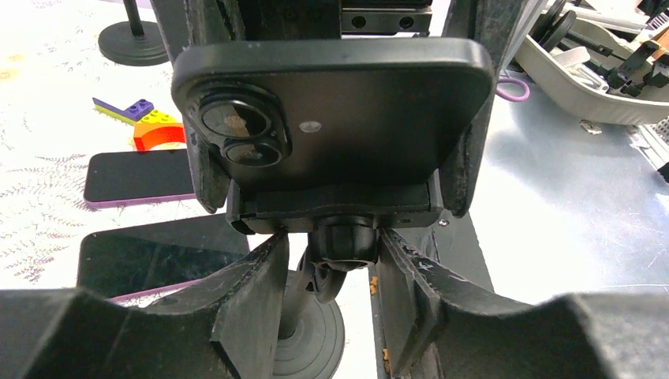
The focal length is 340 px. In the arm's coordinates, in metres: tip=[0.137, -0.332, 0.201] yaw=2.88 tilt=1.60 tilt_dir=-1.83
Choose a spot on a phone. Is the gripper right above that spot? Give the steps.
Phone: pixel (131, 177)
Spot straight below the gripper: (331, 235)
Offset right in the image: about -0.193 m
Offset up in the image: about 0.169 m
Image right, in the arm's axes = (cos(yaw), sin(yaw)) = (cos(2.88), sin(2.88)) = (-0.966, 0.259)
Image up, in the arm's axes = (-sin(yaw), cos(yaw)) = (-0.259, -0.966)
Move = offset right * image right + offset up * image up = -0.193 * (-0.966, 0.259) + 0.169 * (-0.259, -0.966) = (0.143, -0.213) m
Target = tip + move = (0.137, -0.332) + (0.143, -0.213) = (0.280, -0.545) m
Distance to move = sqrt(0.143^2 + (-0.213)^2) = 0.257 m
Lined up (within 0.02 m)? 0.257 >= 0.02, so no
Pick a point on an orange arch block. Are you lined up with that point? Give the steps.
Orange arch block: pixel (154, 134)
Spot straight below the gripper: (331, 235)
Offset right in the image: about -0.187 m
Offset up in the image: about 0.228 m
Image right, in the arm's axes = (cos(yaw), sin(yaw)) = (cos(2.88), sin(2.88)) = (-0.966, 0.259)
Image up, in the arm's axes = (-sin(yaw), cos(yaw)) = (-0.259, -0.966)
Move = offset right * image right + offset up * image up = -0.187 * (-0.966, 0.259) + 0.228 * (-0.259, -0.966) = (0.122, -0.269) m
Target = tip + move = (0.137, -0.332) + (0.122, -0.269) = (0.259, -0.601) m
Distance to move = sqrt(0.122^2 + (-0.269)^2) = 0.295 m
Lined up (within 0.02 m)? 0.295 >= 0.02, so no
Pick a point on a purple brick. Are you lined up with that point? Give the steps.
Purple brick: pixel (140, 108)
Spot straight below the gripper: (331, 235)
Offset right in the image: about -0.218 m
Offset up in the image: about 0.271 m
Image right, in the arm's axes = (cos(yaw), sin(yaw)) = (cos(2.88), sin(2.88)) = (-0.966, 0.259)
Image up, in the arm's axes = (-sin(yaw), cos(yaw)) = (-0.259, -0.966)
Move = offset right * image right + offset up * image up = -0.218 * (-0.966, 0.259) + 0.271 * (-0.259, -0.966) = (0.140, -0.318) m
Target = tip + move = (0.137, -0.332) + (0.140, -0.318) = (0.277, -0.650) m
Distance to move = sqrt(0.140^2 + (-0.318)^2) = 0.347 m
Lined up (within 0.02 m)? 0.347 >= 0.02, so no
